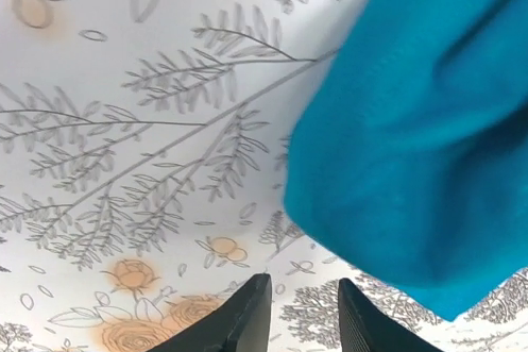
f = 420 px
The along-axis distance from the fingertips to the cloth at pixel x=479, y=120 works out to 1.1 in.
